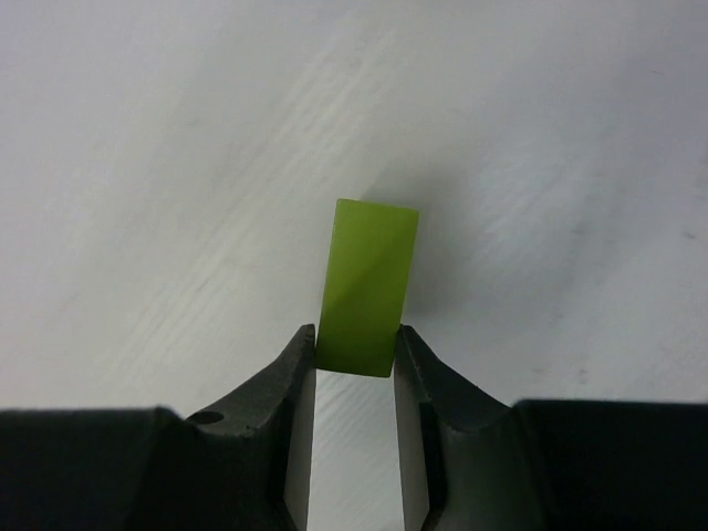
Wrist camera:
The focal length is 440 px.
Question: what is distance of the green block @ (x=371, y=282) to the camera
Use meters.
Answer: about 0.134 metres

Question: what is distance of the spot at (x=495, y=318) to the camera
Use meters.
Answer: about 0.150 metres

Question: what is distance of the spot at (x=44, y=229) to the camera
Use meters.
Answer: about 0.165 metres

